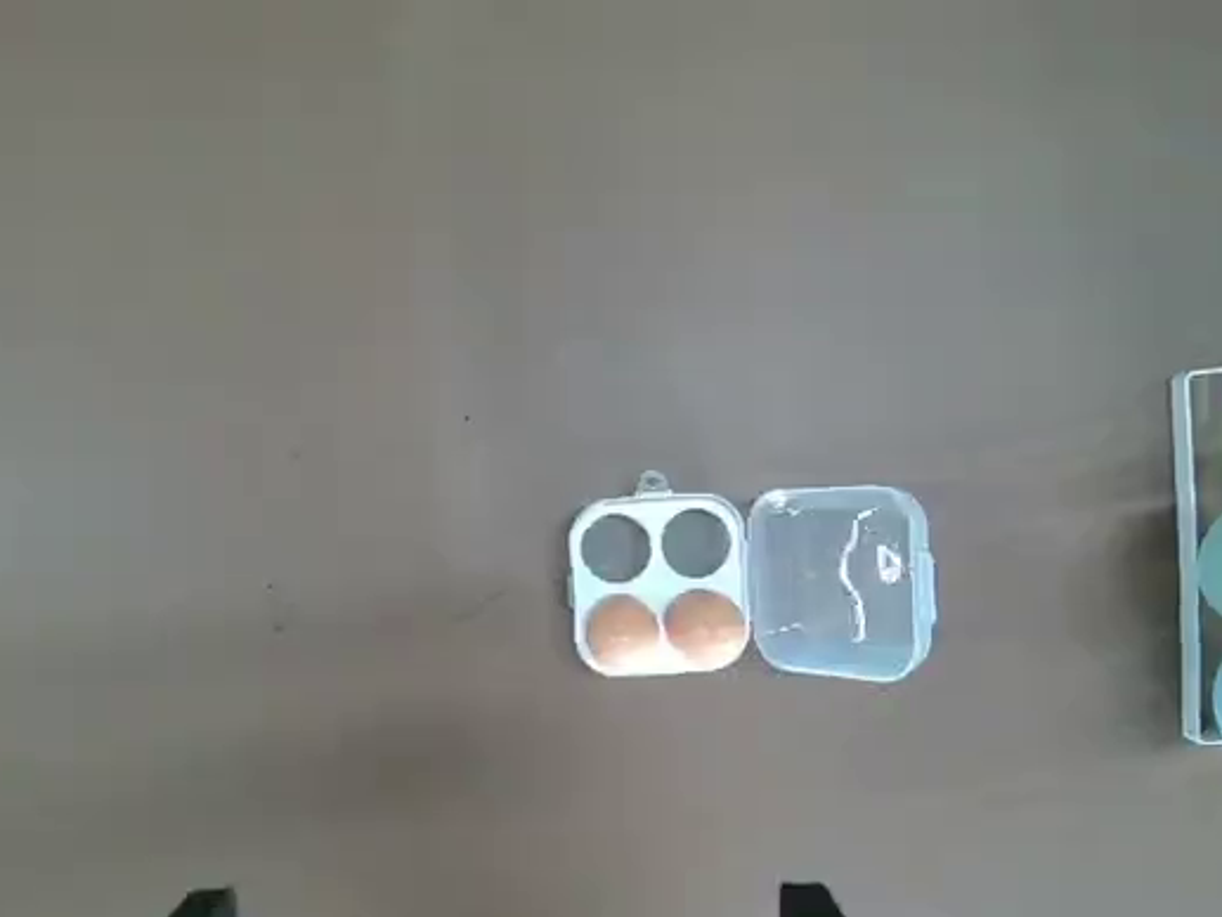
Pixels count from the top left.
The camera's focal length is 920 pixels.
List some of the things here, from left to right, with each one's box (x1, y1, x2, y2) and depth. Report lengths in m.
- clear plastic egg box: [567, 473, 936, 683], 0.527 m
- brown egg: [586, 596, 659, 674], 0.522 m
- brown egg: [664, 588, 747, 669], 0.524 m

